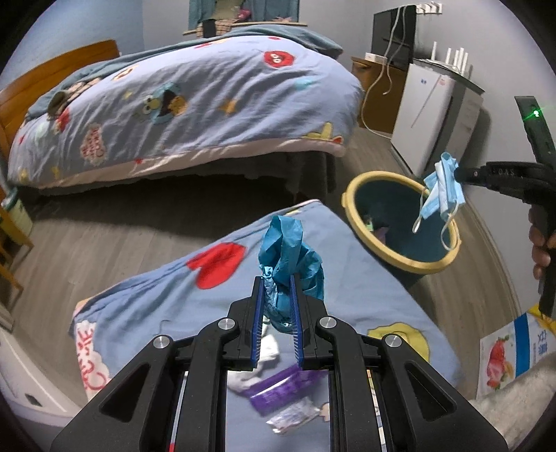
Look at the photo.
What's the 3D distance the white appliance located at (424, 118) to the purple wrapper located at (278, 386)? Use a full sentence.
Taking depth into account, the white appliance located at (424, 118) and the purple wrapper located at (278, 386) are 108.2 cm apart.

Give me the range from the camera to the mask located at (441, 188). Use a full sentence.
The z-distance from the camera to the mask located at (441, 188) is 20.1 cm.

The bunched teal disposable glove located at (288, 250) from the mask located at (441, 188), distance? Reply in plain English.
Straight-line distance, the bunched teal disposable glove located at (288, 250) to the mask located at (441, 188): 22.0 cm.

what depth is the purple wrapper located at (278, 386) at
Use a full sentence.
From the viewpoint of this photo, the purple wrapper located at (278, 386) is 18.6 cm away.

Distance of the spot at (355, 357) from the lens? Use a full sentence.
Measured from the camera, the spot at (355, 357) is 5.4 cm away.

Does the camera see the white appliance located at (424, 118) from a shorter distance than the spot at (240, 271)?
No.

Which is the more distant of the bunched teal disposable glove located at (288, 250) and the spot at (283, 358)? Use a full sentence.
Of the bunched teal disposable glove located at (288, 250) and the spot at (283, 358), the more distant from the viewpoint is the spot at (283, 358).

